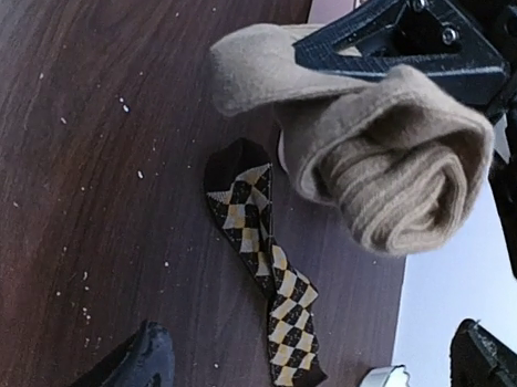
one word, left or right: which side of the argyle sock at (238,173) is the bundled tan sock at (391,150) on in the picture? right
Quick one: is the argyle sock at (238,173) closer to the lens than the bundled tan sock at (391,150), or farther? farther
